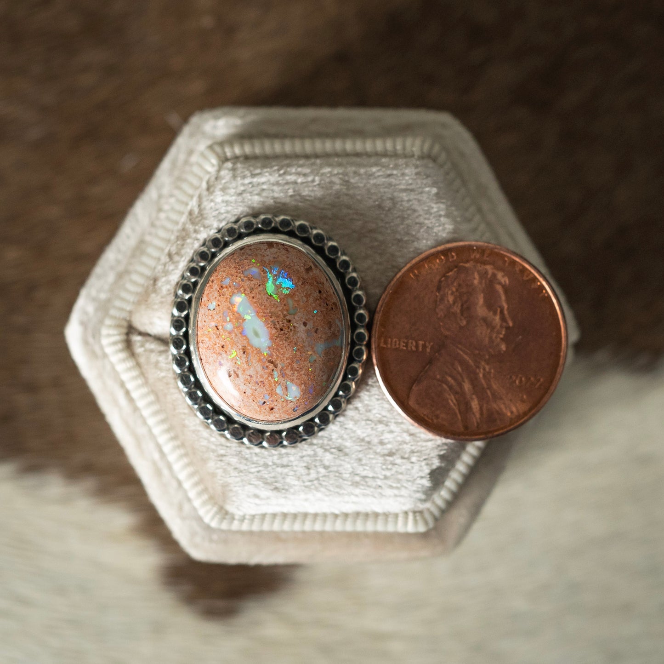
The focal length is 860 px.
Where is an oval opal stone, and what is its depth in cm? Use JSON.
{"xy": [271, 331], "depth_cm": 7.7}
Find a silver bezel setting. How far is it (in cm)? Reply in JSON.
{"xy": [188, 329], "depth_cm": 8.2}
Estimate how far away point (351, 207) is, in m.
0.089
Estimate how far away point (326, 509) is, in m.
0.094
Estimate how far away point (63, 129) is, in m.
0.112
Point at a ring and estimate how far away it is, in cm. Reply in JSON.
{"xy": [269, 329], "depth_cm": 7.7}
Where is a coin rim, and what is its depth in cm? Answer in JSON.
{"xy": [524, 265], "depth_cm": 8.4}
